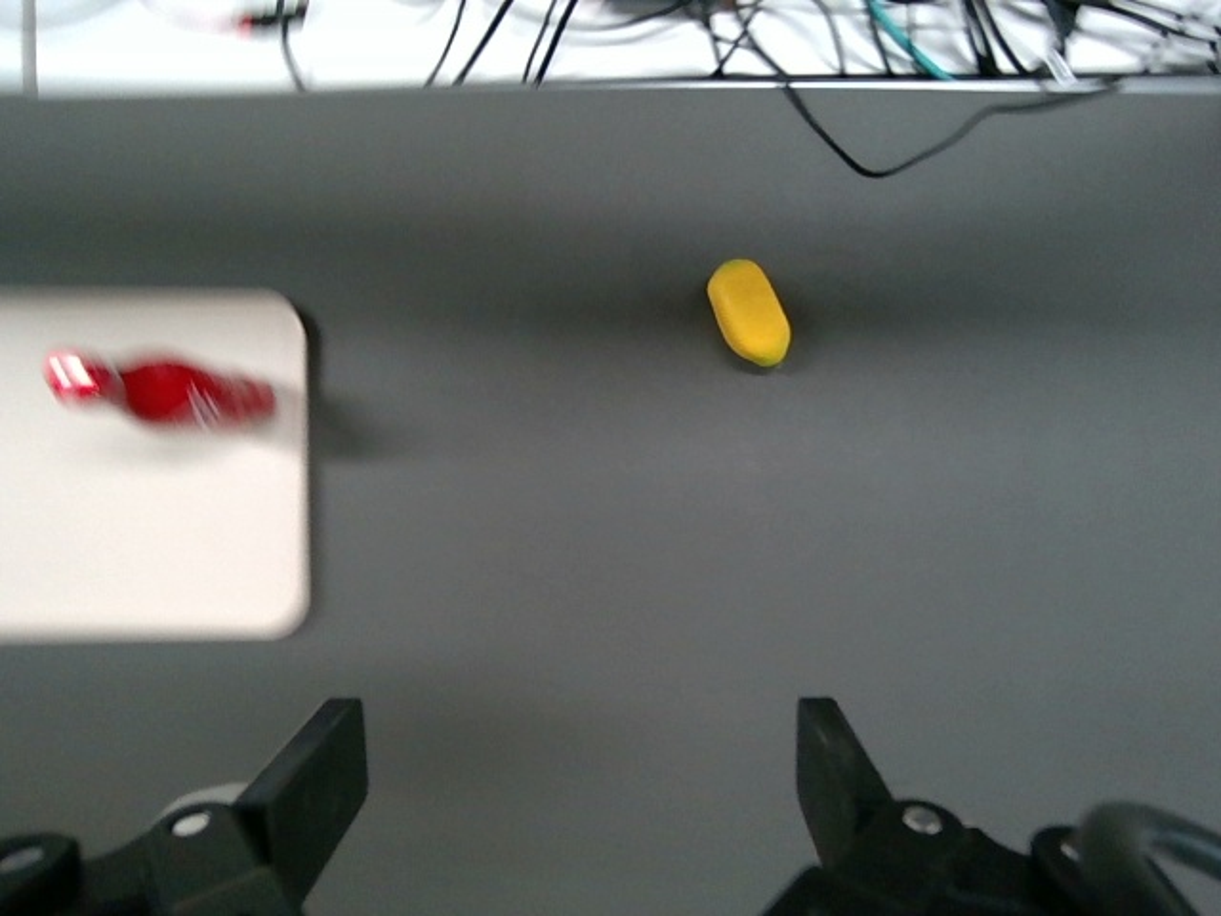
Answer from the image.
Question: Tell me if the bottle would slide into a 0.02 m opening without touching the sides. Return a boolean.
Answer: False

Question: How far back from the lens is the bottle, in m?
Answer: 0.455

